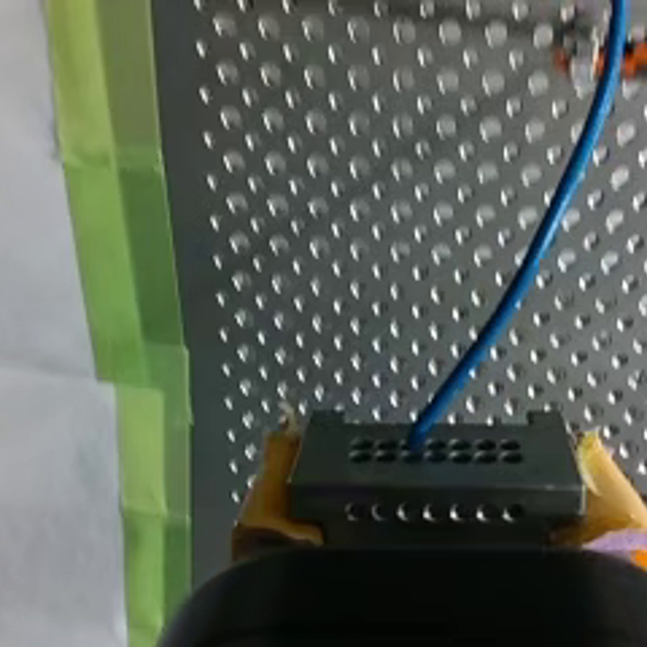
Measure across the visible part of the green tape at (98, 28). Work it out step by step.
True size ≈ 4.8 cm
Edge pixels: (90, 324), (178, 314)
Size in pixels = √((178 − 90)² + (324 − 314)²) = 89 px
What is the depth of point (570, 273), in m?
0.39
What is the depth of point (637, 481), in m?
0.42
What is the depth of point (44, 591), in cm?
50.7
